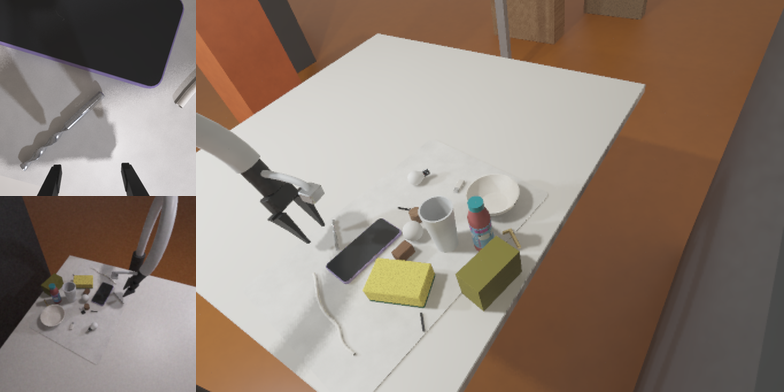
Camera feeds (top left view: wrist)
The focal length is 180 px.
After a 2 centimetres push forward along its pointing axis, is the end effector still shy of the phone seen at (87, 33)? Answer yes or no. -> yes
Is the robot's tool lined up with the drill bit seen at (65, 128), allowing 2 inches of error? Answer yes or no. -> yes
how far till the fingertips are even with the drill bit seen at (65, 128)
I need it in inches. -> roughly 1.0 inches
